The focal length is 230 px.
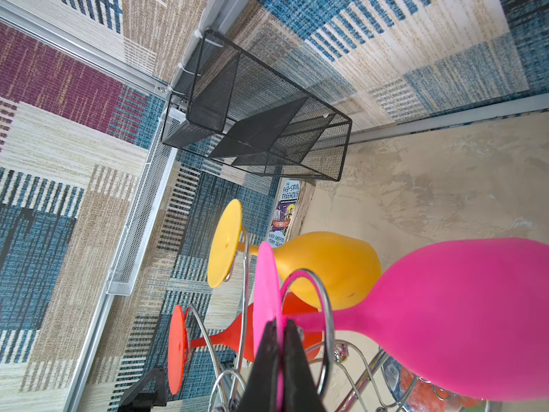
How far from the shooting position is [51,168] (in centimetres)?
55.6

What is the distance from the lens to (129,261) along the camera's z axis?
582 mm

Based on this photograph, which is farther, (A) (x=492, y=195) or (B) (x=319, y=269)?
(A) (x=492, y=195)

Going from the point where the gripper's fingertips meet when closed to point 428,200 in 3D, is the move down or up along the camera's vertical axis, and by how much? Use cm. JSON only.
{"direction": "up", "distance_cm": 5.8}

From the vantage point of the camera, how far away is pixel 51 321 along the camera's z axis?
579 mm

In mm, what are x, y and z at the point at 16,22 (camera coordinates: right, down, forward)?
(-546, -362, 497)

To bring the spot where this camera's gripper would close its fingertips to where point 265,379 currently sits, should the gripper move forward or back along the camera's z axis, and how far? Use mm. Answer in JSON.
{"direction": "back", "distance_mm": 30}

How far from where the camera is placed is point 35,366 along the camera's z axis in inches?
22.43

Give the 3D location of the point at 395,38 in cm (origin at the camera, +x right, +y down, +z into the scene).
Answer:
(16.9, -21.8, 31.7)

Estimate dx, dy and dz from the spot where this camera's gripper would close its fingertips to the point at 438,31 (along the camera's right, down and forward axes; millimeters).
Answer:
(206, -257, 192)

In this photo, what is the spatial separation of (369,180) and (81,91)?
71.3cm

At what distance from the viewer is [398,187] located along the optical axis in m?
0.44

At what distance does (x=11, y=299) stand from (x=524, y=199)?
975mm

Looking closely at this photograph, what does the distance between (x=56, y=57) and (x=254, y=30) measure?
506 mm

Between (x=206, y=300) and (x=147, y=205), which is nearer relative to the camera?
(x=147, y=205)

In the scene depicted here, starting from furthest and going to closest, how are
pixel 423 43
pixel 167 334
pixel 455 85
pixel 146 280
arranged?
pixel 167 334
pixel 146 280
pixel 455 85
pixel 423 43

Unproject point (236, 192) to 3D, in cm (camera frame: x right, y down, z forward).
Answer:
(-13.1, -4.4, 80.7)

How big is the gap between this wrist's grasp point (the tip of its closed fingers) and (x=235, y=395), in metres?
0.12

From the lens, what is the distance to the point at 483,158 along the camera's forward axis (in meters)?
0.34

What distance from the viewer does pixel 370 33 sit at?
322mm

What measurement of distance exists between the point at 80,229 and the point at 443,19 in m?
0.81

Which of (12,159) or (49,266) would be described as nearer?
(12,159)

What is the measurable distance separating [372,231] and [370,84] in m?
0.26

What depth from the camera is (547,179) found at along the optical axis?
28.0cm

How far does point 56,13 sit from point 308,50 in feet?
1.68

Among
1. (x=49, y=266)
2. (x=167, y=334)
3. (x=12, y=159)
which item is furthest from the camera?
(x=167, y=334)

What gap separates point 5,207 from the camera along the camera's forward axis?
521 millimetres
